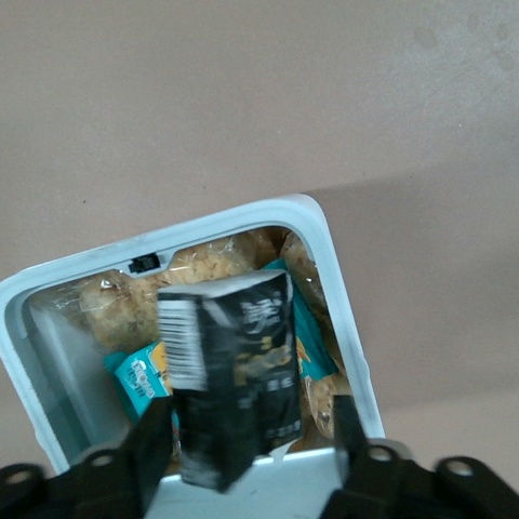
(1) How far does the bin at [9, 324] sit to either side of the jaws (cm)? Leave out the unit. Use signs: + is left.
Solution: 10.2
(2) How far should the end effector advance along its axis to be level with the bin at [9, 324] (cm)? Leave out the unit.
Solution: 1.5
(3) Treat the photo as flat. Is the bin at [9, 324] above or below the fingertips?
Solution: above
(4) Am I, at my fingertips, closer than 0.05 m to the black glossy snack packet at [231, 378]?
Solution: yes
